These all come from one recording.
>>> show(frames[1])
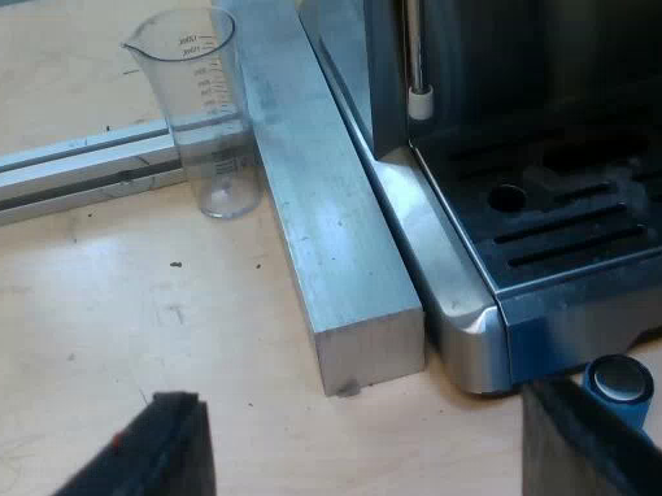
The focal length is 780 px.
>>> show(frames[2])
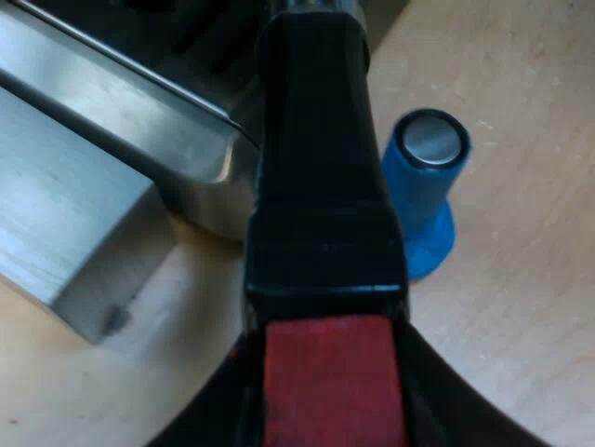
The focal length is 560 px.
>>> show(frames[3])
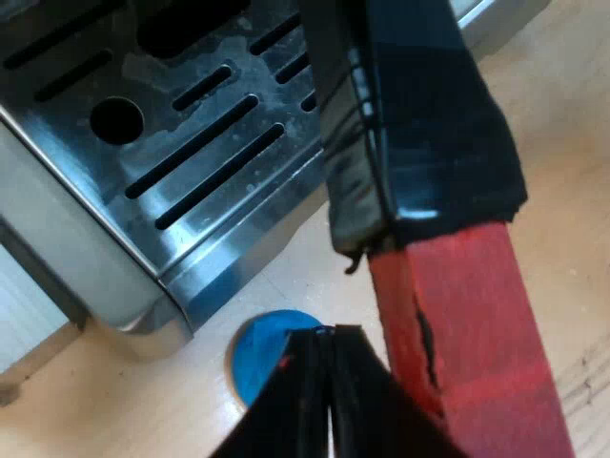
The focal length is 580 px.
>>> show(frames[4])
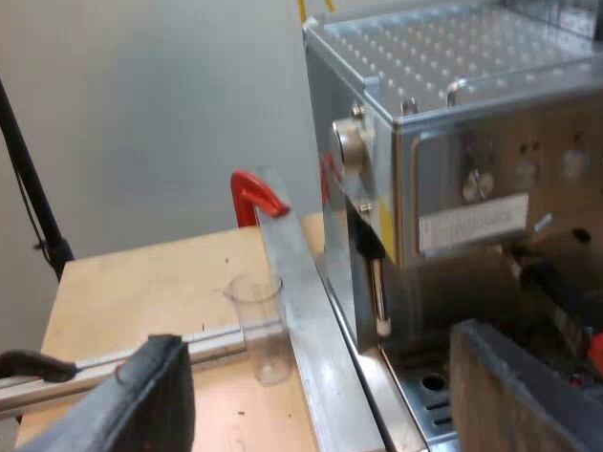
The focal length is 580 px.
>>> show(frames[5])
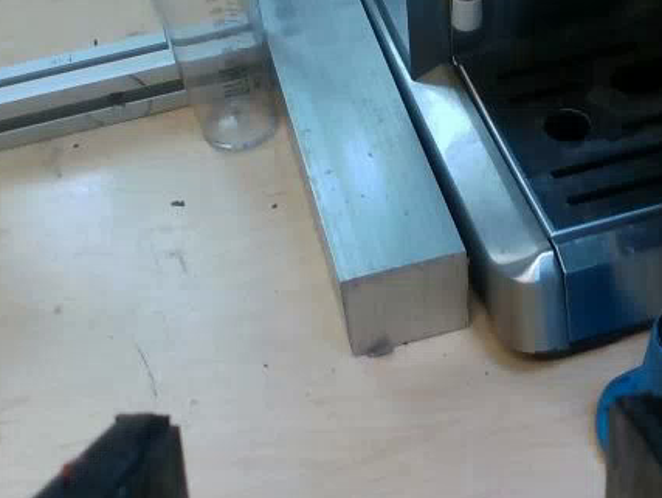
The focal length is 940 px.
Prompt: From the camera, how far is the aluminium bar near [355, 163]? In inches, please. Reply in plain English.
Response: Approximately 15.7 inches.

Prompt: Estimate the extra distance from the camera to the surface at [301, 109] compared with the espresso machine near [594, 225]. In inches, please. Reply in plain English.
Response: Just about 2.9 inches.

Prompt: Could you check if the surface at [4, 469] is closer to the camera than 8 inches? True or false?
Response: False.

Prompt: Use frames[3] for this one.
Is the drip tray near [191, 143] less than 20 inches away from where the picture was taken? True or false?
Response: True.

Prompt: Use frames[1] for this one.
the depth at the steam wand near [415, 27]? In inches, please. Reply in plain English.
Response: 14.5 inches.

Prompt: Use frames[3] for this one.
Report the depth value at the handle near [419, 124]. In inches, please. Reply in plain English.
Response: 3.8 inches from the camera.

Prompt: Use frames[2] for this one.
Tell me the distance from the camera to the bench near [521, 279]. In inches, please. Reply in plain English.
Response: It's about 9.3 inches away.

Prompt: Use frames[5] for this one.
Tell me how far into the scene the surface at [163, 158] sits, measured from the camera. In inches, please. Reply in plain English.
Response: The depth is 19.4 inches.

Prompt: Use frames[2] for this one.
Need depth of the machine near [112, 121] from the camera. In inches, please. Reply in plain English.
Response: That's 7.6 inches.

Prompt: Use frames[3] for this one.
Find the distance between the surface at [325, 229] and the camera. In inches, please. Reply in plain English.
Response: Roughly 11.5 inches.

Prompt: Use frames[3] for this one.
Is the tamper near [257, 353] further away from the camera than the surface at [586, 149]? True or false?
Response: False.

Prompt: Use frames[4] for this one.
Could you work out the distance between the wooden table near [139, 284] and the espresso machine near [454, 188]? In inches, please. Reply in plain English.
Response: Roughly 21.6 inches.

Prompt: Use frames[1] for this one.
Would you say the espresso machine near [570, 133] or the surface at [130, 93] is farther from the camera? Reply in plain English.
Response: My answer is the surface at [130, 93].

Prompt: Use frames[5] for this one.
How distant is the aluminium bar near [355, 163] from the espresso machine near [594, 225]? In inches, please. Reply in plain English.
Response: 4.1 inches or so.

